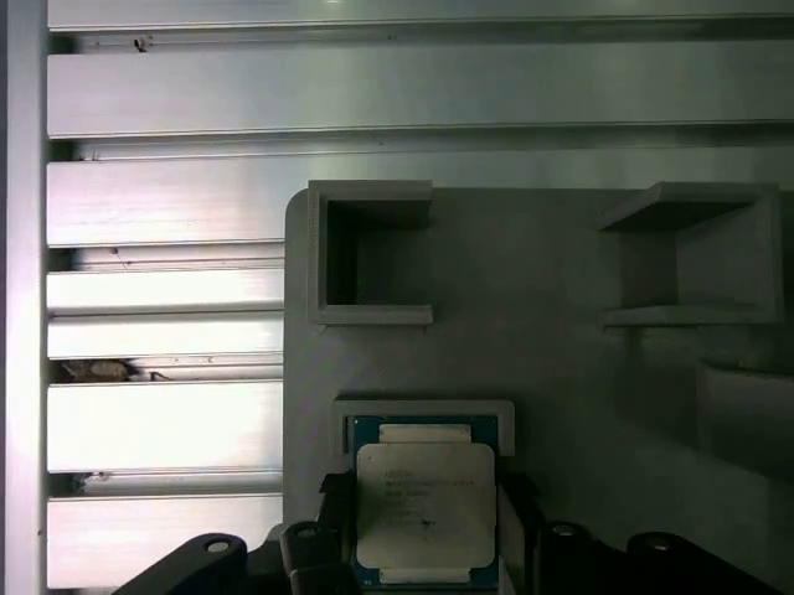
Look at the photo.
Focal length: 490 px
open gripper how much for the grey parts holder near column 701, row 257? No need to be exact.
2 inches wide.
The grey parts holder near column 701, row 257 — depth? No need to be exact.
The camera is 6 inches from the grey parts holder near column 701, row 257.
